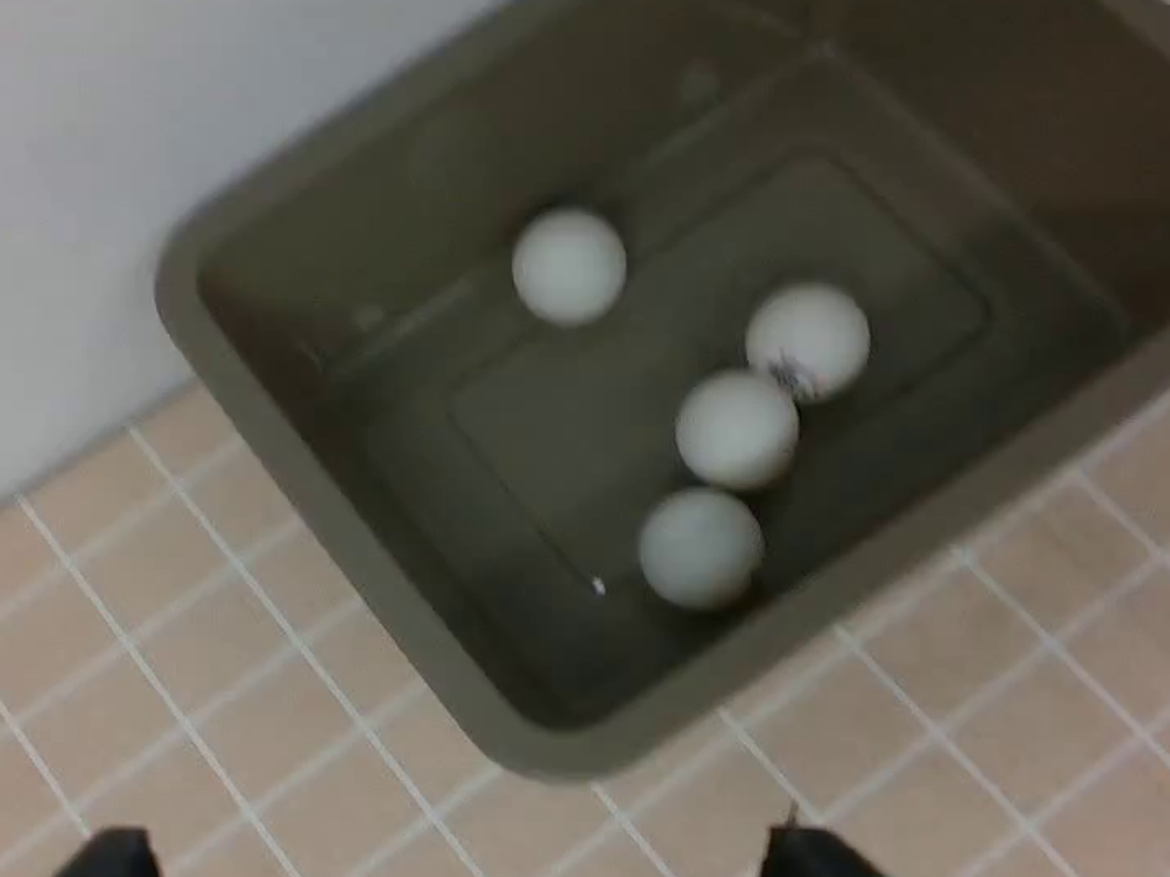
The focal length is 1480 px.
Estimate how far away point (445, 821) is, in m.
0.485
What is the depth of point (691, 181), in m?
0.554
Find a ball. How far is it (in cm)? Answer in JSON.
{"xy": [570, 250], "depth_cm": 51.1}
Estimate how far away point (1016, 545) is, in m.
0.492
